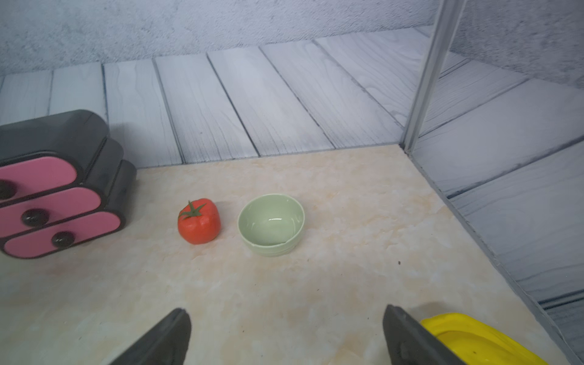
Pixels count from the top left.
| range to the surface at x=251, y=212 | 36.3cm |
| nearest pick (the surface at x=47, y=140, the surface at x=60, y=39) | The surface at x=47, y=140 |
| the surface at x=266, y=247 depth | 30.5cm |
